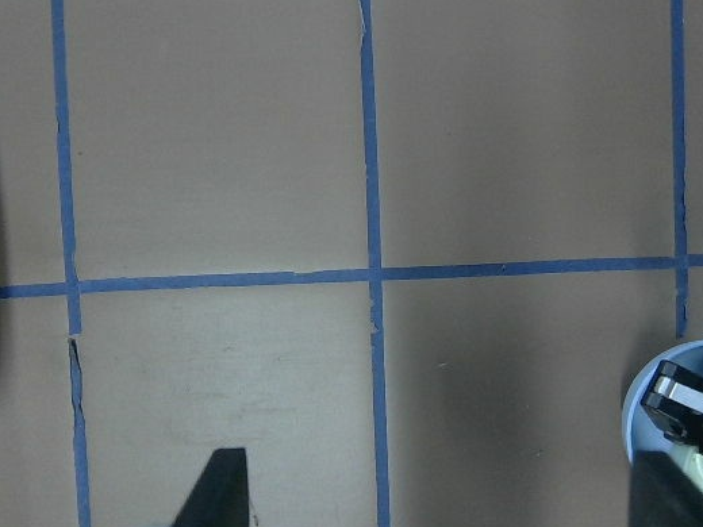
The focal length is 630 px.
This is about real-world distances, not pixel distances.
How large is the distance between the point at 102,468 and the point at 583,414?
391 millimetres

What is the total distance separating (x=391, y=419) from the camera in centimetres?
50.4

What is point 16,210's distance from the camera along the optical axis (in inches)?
20.06

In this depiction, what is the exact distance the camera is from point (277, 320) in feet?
1.65

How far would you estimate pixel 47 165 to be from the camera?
50.7 cm

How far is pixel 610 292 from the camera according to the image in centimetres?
49.1

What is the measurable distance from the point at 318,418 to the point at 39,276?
25.1cm

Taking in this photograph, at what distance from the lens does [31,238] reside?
51.0 cm

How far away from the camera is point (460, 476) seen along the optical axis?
1.654ft

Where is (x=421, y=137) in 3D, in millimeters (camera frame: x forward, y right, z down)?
(491, 55, -100)

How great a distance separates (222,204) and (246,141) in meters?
0.05

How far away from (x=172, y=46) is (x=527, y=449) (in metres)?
0.43

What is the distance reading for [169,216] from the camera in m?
0.50

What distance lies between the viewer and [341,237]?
0.50m

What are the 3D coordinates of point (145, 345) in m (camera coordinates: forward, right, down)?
(0.510, -0.166, 0.066)

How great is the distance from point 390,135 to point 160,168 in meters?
0.18

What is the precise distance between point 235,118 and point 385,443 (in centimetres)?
28.6

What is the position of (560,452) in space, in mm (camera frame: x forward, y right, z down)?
(500, 167, 151)
